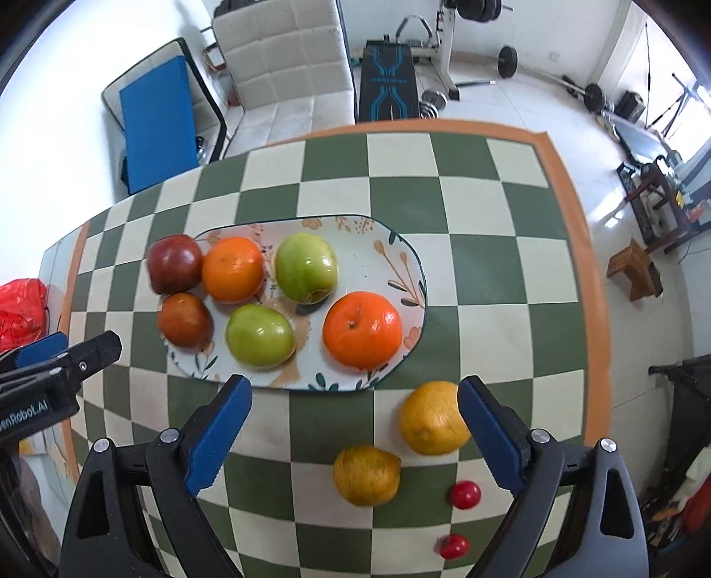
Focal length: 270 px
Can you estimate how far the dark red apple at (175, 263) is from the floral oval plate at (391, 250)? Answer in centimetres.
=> 20 cm.
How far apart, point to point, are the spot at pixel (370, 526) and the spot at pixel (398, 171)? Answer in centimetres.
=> 38 cm.
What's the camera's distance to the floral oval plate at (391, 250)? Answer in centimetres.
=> 24 cm.
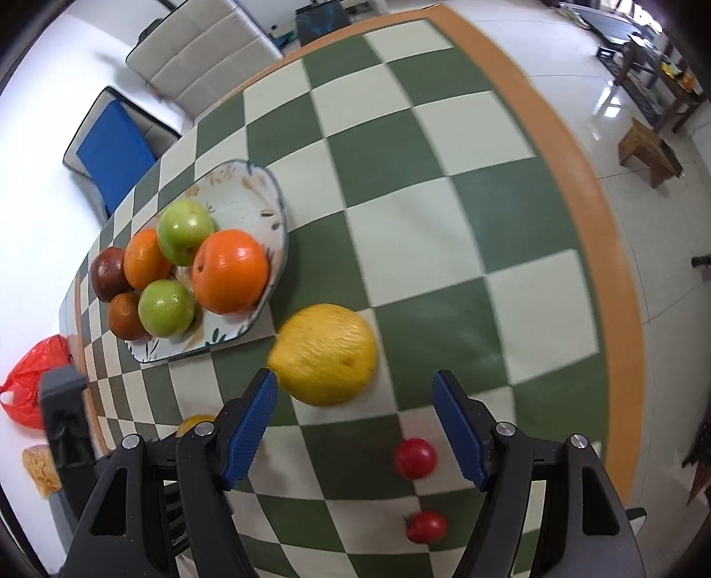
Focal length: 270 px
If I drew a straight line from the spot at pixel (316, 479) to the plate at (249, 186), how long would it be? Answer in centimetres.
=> 25 cm.
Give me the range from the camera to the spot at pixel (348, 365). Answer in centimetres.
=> 14 cm.
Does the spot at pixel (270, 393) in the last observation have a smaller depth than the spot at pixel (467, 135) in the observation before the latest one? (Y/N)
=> Y.
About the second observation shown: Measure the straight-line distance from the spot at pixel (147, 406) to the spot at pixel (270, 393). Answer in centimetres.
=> 31 cm.
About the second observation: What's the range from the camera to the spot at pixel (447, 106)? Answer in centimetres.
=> 17 cm.
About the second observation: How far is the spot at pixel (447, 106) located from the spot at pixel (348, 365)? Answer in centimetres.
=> 21 cm.
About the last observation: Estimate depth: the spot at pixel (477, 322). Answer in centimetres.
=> 17 cm.
